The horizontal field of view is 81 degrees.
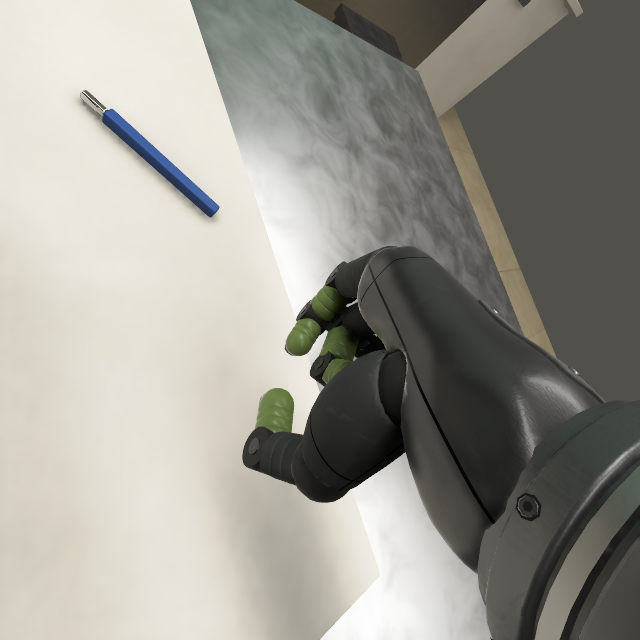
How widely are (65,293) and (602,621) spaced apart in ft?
0.915

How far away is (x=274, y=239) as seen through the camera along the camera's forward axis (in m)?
0.394

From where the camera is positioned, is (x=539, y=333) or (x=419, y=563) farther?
(x=539, y=333)

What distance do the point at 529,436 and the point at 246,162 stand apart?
0.403m

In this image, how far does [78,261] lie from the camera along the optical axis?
246 mm

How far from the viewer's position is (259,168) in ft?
1.350

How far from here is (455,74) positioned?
274.4cm

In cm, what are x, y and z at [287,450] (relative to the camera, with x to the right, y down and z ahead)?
(-1.2, 4.7, 13.3)

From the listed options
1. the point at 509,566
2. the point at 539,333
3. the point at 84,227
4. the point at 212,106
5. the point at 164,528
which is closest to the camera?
the point at 509,566

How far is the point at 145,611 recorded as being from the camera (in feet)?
0.700

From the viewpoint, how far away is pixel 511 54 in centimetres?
273.3

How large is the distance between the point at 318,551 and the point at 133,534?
0.471 ft

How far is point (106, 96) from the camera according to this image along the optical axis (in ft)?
0.967

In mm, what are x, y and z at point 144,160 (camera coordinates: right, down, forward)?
(-142, -129, 299)

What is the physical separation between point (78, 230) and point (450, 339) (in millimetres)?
263

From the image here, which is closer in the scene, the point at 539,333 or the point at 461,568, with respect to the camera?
the point at 461,568

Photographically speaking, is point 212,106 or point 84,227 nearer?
point 84,227

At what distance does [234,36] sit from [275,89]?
73 mm

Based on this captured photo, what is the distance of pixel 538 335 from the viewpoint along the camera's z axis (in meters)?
3.291

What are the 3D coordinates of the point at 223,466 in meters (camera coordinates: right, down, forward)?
(-0.069, 0.105, 0.266)

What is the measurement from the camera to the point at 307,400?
33.1cm

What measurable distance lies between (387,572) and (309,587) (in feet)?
0.376

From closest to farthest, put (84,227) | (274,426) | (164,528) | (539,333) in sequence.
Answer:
1. (274,426)
2. (164,528)
3. (84,227)
4. (539,333)
